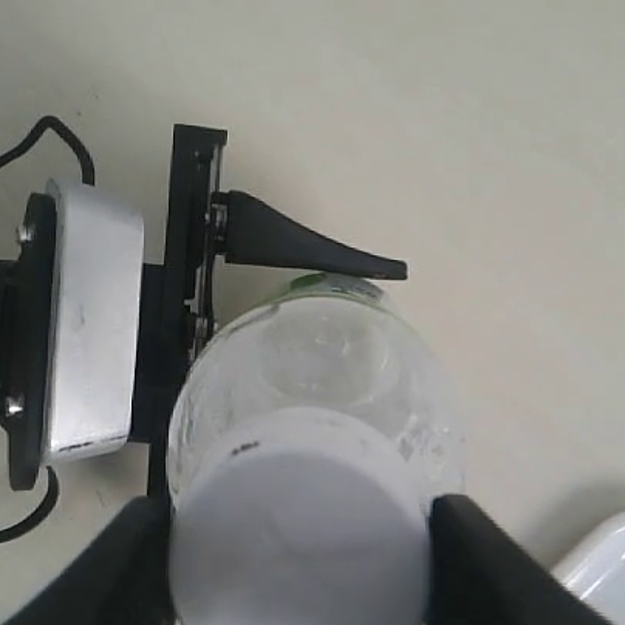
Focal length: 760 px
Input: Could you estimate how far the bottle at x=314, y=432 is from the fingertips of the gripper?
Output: About 0.025m from the bottle at x=314, y=432.
